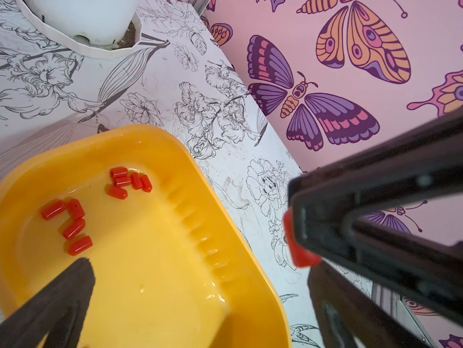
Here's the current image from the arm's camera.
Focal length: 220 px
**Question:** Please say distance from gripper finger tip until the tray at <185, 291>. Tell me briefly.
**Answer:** Around 0.164 m to the tray at <185, 291>.

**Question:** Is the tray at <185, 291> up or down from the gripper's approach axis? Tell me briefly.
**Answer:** The gripper should go down.

